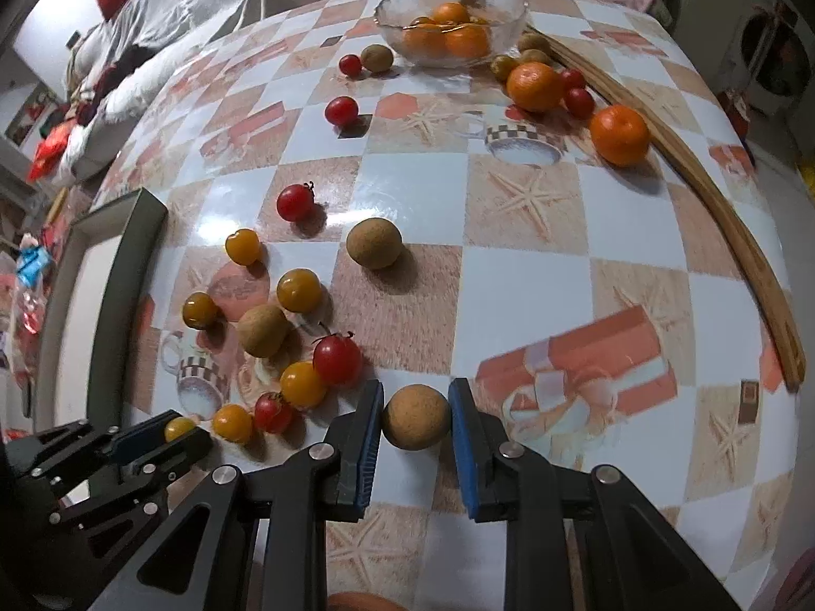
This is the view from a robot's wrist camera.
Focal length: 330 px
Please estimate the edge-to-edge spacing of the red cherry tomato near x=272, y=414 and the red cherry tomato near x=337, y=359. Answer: about 24mm
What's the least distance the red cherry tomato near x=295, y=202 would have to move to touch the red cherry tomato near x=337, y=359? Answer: about 75mm
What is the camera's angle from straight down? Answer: about 20 degrees
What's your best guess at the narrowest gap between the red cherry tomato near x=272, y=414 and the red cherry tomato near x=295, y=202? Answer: about 95mm
